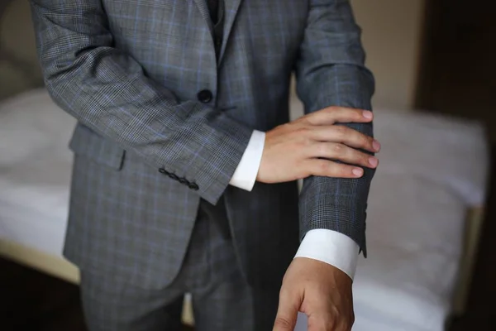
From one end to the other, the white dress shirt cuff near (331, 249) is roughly 0.080 m.
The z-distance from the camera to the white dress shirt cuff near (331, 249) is 1.116 m.
